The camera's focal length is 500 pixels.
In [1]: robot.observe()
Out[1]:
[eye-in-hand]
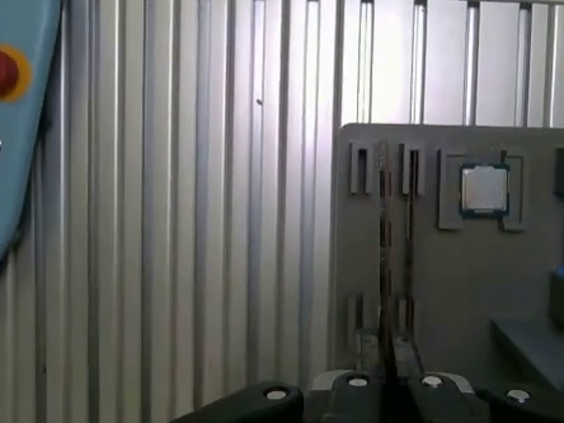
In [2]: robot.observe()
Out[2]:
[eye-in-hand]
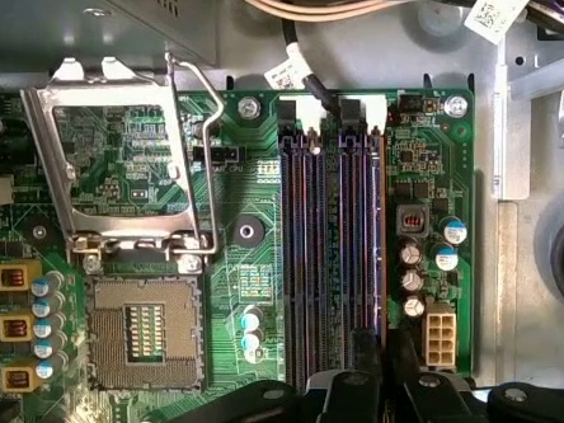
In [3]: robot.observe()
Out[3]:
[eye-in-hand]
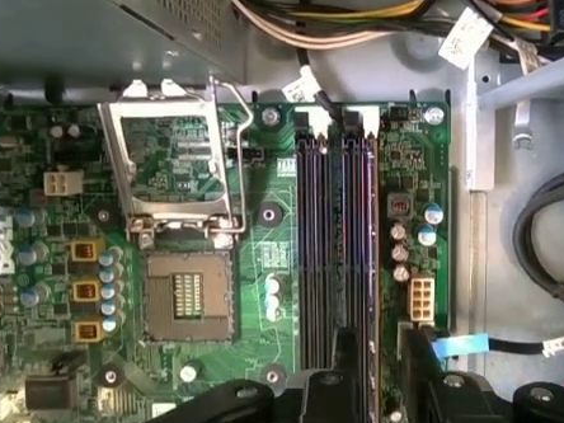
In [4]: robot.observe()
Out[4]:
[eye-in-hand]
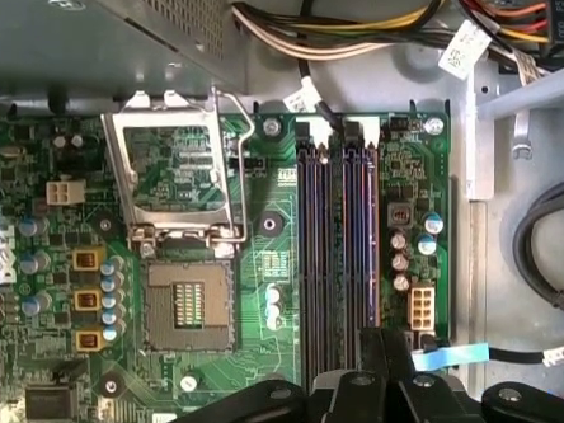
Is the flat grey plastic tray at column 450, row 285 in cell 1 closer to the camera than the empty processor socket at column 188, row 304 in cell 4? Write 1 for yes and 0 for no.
0
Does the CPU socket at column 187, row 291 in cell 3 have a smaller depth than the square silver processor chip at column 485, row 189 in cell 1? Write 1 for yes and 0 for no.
1
